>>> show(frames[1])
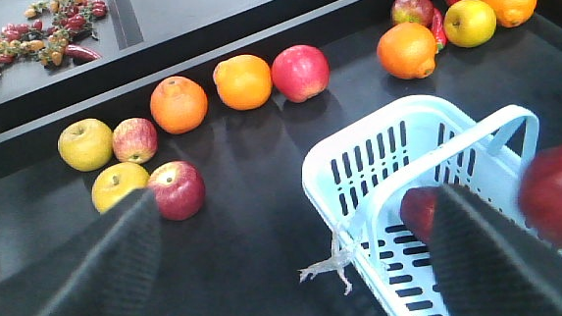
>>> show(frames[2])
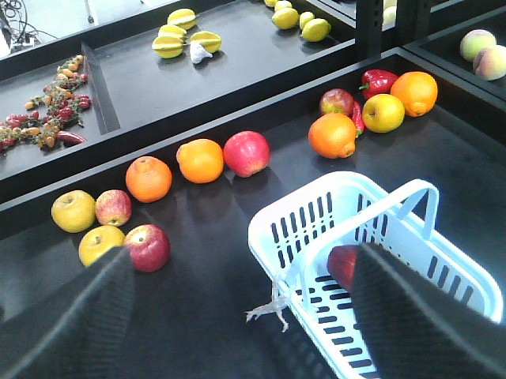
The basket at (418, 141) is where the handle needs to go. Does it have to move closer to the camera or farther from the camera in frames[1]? farther
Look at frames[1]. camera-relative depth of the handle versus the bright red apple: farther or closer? closer
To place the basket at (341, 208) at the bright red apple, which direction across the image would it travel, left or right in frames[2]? left
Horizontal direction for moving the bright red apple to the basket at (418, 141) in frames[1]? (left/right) right
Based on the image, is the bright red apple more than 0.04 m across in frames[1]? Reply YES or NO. YES
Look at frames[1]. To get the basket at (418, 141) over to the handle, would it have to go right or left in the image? right
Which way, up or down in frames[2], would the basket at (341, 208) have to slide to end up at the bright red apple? up
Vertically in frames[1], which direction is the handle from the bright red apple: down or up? down
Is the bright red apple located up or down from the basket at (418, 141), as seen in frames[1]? up
